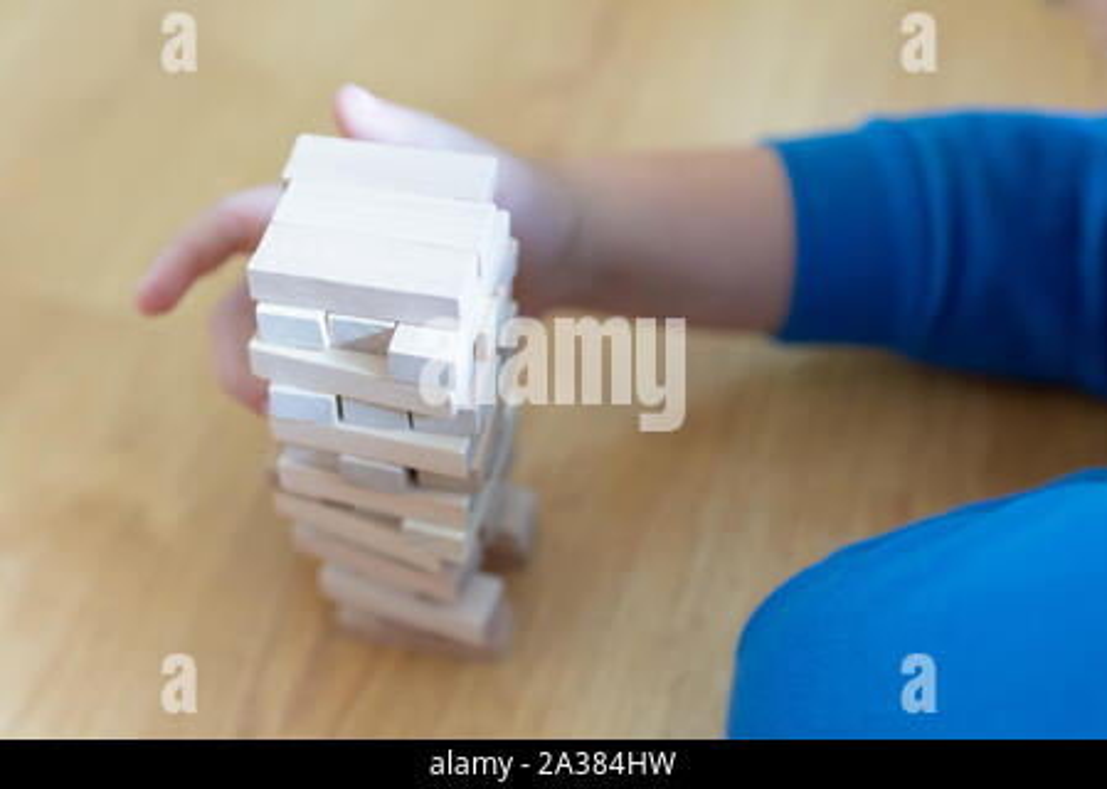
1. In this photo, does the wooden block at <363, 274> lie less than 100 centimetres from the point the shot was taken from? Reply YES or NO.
YES
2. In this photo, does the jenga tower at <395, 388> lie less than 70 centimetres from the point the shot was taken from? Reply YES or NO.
YES
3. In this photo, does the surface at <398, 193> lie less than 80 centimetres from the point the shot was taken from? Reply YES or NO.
YES
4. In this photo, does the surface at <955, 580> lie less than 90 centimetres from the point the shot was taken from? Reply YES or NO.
YES
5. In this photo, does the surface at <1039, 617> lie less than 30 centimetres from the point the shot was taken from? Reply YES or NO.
NO
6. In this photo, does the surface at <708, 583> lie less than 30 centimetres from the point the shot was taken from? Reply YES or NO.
NO
